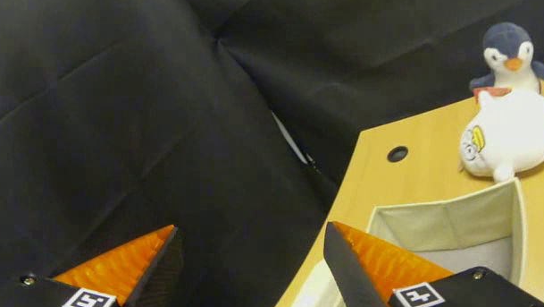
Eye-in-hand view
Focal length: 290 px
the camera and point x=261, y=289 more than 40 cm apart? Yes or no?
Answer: yes
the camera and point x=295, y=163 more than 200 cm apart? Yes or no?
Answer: no
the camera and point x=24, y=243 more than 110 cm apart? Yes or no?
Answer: no
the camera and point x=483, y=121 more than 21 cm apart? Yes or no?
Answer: yes
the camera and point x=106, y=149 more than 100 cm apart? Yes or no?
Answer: no
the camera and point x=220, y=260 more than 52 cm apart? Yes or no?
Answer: yes
